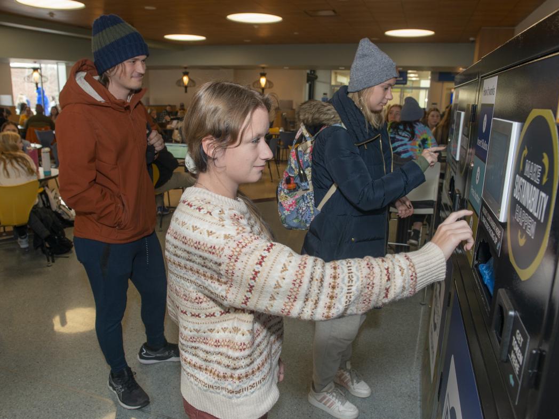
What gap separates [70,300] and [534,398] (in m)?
3.39

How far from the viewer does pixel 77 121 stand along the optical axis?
180 centimetres

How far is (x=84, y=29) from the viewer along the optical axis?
35.3ft

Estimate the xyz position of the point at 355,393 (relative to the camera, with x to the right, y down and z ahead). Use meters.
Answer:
(0.39, 0.93, 2.34)

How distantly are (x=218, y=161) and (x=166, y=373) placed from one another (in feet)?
5.88

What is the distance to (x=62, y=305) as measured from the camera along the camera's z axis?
3.33 metres

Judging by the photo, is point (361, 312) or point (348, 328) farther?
point (348, 328)

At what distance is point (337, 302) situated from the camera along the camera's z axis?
949 millimetres

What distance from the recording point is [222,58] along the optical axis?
12.8m

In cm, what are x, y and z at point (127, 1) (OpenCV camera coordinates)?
(-231, -316, 706)

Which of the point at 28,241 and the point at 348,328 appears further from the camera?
the point at 28,241

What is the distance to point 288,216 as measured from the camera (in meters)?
2.12

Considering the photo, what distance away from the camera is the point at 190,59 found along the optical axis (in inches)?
517

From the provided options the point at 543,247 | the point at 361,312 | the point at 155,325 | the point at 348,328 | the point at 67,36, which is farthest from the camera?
the point at 67,36

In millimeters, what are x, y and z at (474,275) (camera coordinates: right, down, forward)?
(477, 162, 1126)

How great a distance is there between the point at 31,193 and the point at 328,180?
10.3ft

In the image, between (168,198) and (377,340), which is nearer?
(377,340)

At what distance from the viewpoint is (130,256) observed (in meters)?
2.08

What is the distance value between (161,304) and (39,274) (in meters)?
2.08

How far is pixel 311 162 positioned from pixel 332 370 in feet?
3.12

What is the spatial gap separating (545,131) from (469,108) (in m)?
0.88

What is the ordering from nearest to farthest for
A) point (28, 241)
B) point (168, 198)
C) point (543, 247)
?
point (543, 247) → point (28, 241) → point (168, 198)

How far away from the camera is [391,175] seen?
5.83 feet
